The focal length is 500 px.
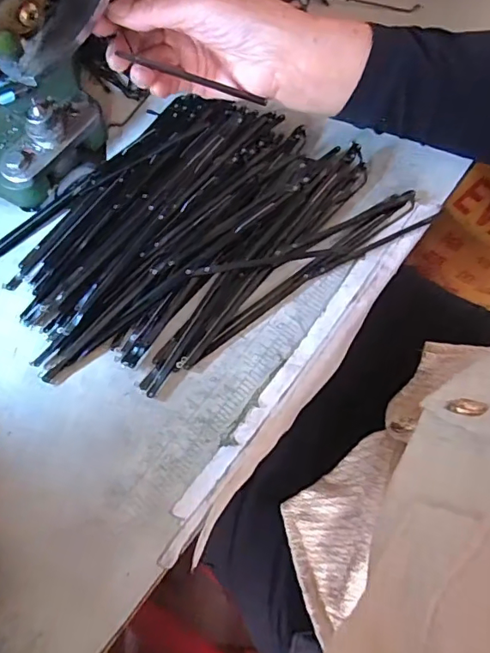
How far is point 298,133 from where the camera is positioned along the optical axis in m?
0.347

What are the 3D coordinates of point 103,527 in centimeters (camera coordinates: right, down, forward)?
(-7.9, 10.6, 27.9)

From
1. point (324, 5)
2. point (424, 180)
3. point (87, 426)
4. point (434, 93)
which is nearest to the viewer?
point (87, 426)

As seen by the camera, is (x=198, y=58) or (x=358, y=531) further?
(x=358, y=531)

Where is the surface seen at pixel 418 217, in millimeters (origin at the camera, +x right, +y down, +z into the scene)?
(110, -74, 340)

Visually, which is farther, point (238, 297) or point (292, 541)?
point (292, 541)

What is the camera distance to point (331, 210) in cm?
33.5

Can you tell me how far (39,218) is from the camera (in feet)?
1.044

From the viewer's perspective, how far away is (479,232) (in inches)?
27.25

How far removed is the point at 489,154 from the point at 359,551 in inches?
10.79

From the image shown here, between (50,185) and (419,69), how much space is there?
0.246 meters

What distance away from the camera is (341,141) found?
351mm

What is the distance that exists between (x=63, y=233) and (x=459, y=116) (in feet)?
0.883

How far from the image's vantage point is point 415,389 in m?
0.393

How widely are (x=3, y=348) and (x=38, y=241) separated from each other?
0.074 m

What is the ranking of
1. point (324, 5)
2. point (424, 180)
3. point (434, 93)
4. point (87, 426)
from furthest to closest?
point (324, 5) > point (424, 180) > point (434, 93) > point (87, 426)

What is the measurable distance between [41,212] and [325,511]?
0.960ft

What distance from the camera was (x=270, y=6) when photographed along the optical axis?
0.267 meters

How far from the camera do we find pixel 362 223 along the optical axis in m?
0.336

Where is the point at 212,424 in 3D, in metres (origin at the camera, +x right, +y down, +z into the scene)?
(-0.021, 0.054, 0.297)

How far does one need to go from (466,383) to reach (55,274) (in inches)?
9.62

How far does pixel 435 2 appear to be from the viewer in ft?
1.335
